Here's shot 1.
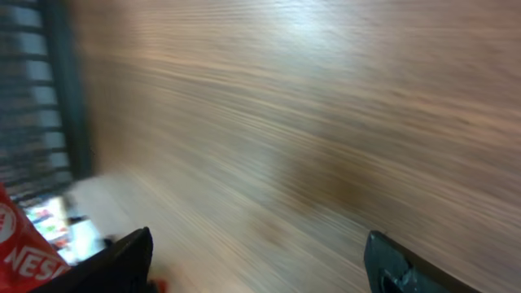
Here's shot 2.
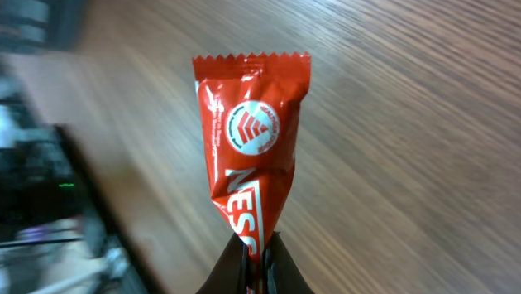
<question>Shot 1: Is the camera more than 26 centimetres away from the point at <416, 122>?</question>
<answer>No</answer>
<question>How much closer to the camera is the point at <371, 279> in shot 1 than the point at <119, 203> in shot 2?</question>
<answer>28.5 centimetres</answer>
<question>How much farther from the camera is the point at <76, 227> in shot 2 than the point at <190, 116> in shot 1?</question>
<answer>15.5 centimetres</answer>
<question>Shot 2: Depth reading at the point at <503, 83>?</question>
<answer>13.4 centimetres</answer>
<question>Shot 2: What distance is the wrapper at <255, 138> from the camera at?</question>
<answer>7.4 centimetres</answer>
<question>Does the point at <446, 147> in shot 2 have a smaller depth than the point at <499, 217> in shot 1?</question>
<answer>No</answer>
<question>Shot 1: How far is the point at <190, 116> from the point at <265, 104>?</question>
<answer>8.6 centimetres</answer>
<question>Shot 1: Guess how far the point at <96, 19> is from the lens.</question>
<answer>32.2 centimetres</answer>
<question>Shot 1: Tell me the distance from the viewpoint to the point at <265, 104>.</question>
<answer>16.5 centimetres</answer>
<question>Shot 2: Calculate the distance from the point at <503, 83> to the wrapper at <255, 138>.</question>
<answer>13.9 centimetres</answer>
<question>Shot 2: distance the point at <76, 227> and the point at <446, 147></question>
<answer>45.1 centimetres</answer>
